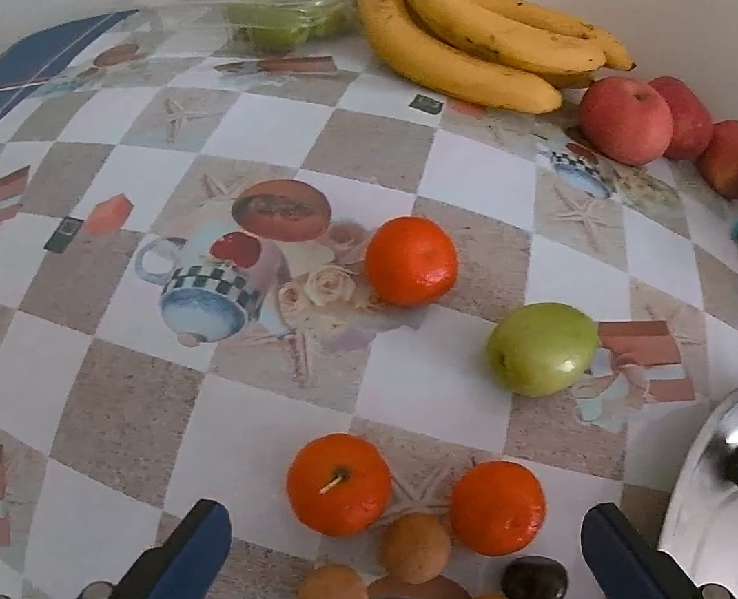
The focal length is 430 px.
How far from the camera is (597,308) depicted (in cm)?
20.6

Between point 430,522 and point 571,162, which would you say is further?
point 571,162

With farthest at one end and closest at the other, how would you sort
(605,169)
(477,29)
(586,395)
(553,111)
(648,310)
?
(553,111)
(605,169)
(477,29)
(648,310)
(586,395)

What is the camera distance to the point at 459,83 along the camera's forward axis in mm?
267

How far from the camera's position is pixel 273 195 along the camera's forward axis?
0.729 ft

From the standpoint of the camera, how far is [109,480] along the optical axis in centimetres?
14.5

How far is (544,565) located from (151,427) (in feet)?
0.563

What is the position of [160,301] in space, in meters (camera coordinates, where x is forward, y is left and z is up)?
(0.188, 0.101, 0.002)

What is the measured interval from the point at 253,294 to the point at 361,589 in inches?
5.31

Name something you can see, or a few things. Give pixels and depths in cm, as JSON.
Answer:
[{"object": "dark plum", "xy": [535, 584], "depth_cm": 12.1}, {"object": "green apple", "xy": [541, 348], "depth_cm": 15.5}]

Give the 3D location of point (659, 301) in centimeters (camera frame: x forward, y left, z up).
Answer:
(21.5, -17.6, 0.7)

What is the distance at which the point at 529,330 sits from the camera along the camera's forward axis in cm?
15.9

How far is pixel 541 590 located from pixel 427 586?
4.6cm

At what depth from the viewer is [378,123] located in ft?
0.838

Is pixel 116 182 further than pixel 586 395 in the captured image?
Yes

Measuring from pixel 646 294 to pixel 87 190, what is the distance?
35.0cm

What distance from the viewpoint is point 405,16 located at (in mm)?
267

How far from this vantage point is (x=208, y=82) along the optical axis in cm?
27.0
